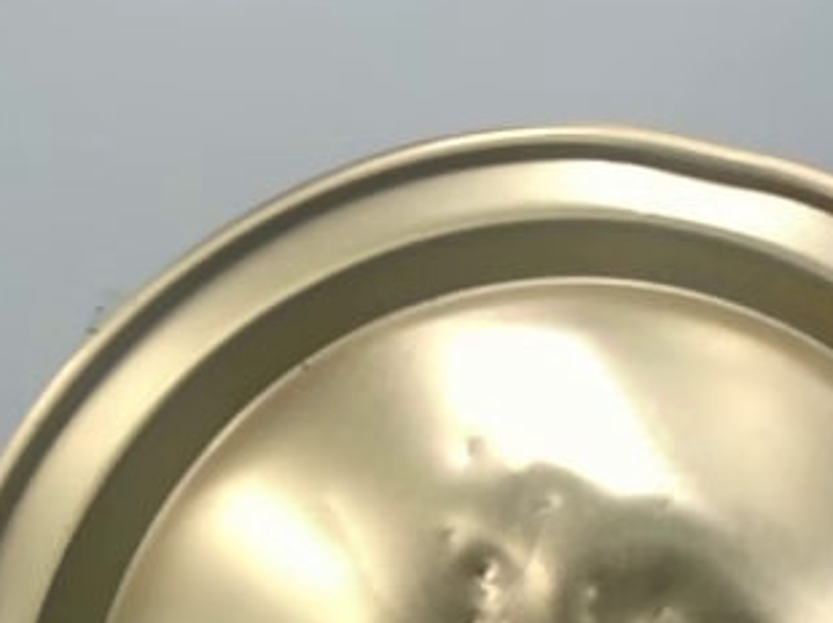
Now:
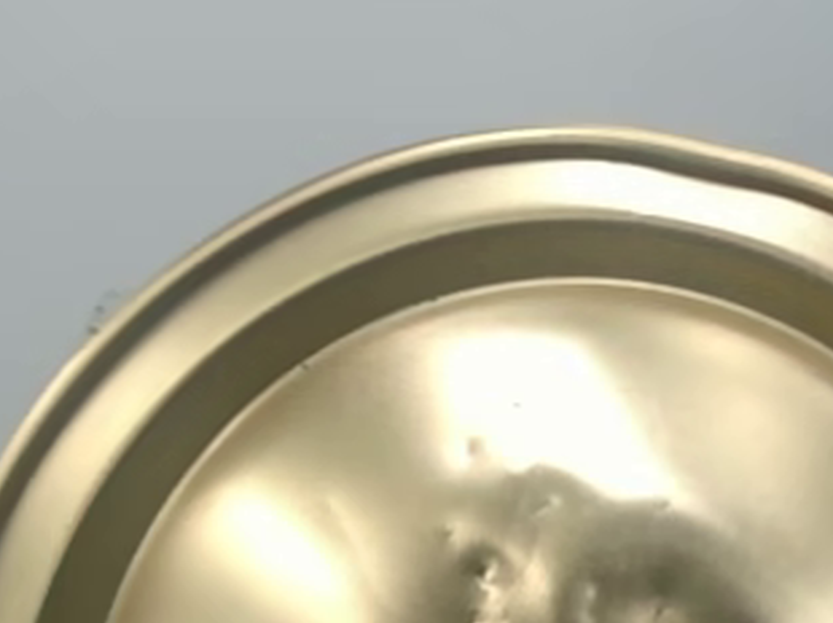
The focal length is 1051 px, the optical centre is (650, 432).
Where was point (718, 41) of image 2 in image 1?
[728, 74]
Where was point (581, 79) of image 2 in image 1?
[593, 110]
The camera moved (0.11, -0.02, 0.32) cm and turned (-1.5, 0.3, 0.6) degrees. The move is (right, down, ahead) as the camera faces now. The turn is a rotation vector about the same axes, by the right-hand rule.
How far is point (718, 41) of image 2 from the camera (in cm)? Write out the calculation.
Same point in image 1: (728, 74)
Lens distortion: small
Without the rotation = (728, 74) rotated by (1.5, -0.3, -0.6) degrees = (719, 42)
Shift in x = 719 - 718 = 1 px, too small to triangulate
Depth by eye ≈ 47.5 cm
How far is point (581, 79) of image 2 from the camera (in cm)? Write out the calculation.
Same point in image 1: (593, 110)
Lens distortion: small
Without the rotation = (593, 110) rotated by (1.5, -0.3, -0.6) degrees = (583, 80)
Shift in x = 583 - 581 = 2 px, too small to triangulate
Depth by eye ≈ 46.0 cm
